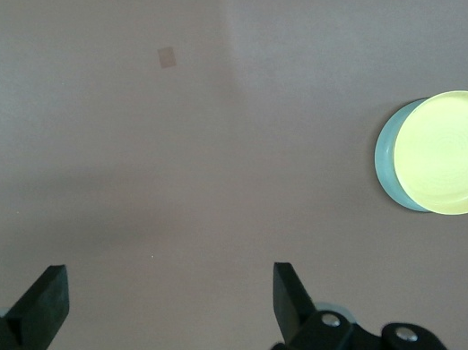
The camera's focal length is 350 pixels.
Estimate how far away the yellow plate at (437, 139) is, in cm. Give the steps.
Real size ≈ 17.7 cm
Edges: (435, 96), (435, 211)
Size in the image = 211 − 96 = 115 px
Depth = focal length × real size ÷ size in the image = 350 × 17.7 ÷ 115 = 53.9 cm
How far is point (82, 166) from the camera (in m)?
0.55
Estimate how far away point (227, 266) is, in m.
0.57
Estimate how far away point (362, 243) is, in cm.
56.2
